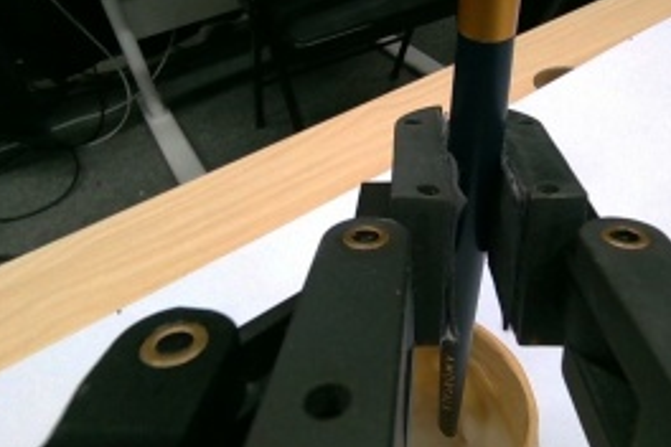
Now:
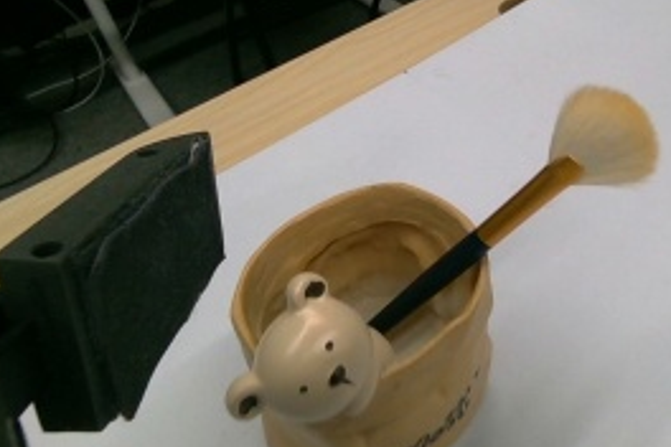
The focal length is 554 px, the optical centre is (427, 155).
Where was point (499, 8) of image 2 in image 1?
[535, 81]
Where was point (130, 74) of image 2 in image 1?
[156, 112]
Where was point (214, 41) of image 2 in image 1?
[240, 83]
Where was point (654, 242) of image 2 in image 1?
out of view
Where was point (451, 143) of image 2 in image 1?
hidden
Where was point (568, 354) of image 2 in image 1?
out of view
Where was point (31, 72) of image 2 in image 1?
[60, 104]
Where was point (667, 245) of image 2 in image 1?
out of view
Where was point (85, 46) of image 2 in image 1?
[114, 82]
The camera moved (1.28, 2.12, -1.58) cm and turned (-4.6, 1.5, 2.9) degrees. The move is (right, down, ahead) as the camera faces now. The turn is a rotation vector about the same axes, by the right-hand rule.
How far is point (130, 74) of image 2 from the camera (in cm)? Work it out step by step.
Same point in image 1: (156, 112)
Lens distortion: small
With the camera's turn undone = (156, 112) rotated by (4.6, -1.5, -2.9) degrees = (132, 81)
Shift in y = 81 - 74 = 7 px, too small to triangulate
Depth by eye ~ 153.5 cm
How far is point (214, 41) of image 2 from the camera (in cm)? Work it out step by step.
Same point in image 1: (240, 83)
Lens distortion: small
With the camera's turn undone = (240, 83) rotated by (4.6, -1.5, -2.9) degrees = (216, 47)
Shift in y = 47 - 41 = 6 px, too small to triangulate
Depth by eye ~ 171.3 cm
